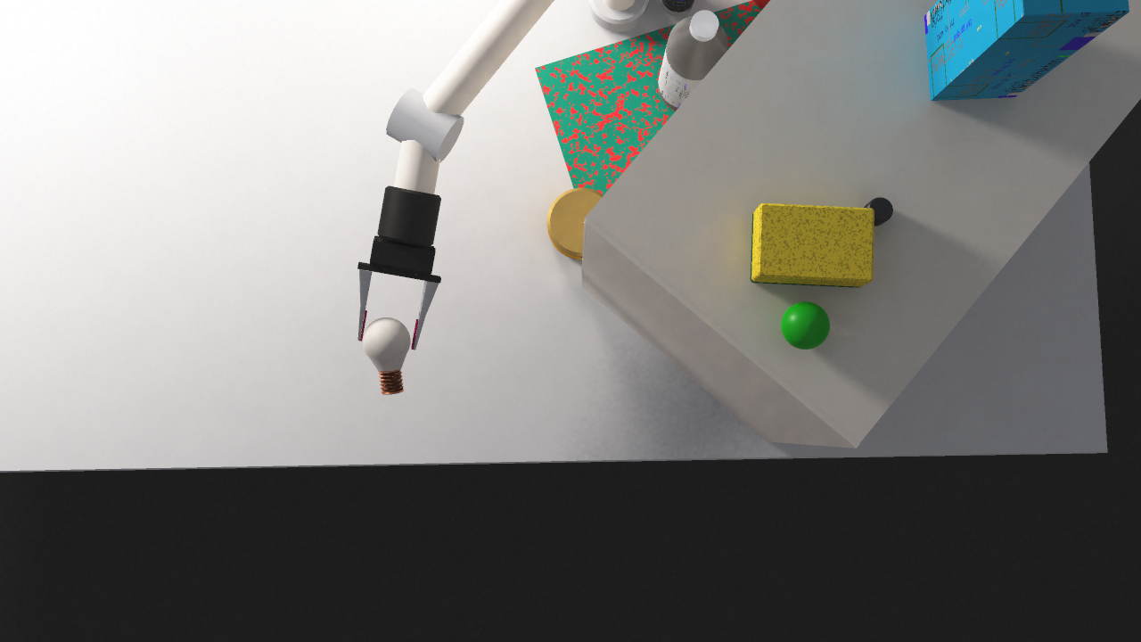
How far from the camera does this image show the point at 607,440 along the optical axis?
1368 mm

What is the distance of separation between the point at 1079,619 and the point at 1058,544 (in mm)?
147

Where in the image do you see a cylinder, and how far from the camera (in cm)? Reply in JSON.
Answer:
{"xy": [881, 209], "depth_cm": 93.4}

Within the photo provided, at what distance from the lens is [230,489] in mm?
2189

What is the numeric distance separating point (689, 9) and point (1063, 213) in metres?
0.532

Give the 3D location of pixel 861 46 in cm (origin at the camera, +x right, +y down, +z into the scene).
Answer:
(25.2, -23.8, 96.9)

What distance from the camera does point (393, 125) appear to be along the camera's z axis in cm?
117.9

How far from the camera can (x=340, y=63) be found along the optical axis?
55.66 inches

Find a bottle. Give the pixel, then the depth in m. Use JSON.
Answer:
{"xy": [690, 56], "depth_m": 1.233}

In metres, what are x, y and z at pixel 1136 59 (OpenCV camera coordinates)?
(0.490, -0.226, 0.967)

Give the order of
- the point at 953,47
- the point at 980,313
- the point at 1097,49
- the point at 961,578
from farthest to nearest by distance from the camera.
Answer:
1. the point at 961,578
2. the point at 980,313
3. the point at 1097,49
4. the point at 953,47

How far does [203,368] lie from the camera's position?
1.378 metres

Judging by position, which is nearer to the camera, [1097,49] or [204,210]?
[1097,49]

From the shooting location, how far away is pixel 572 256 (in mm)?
1364

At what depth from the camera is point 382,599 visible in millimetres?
2168

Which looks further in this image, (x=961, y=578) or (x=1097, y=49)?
(x=961, y=578)

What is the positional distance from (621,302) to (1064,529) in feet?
4.504

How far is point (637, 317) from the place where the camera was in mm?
1249

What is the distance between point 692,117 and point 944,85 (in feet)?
0.687
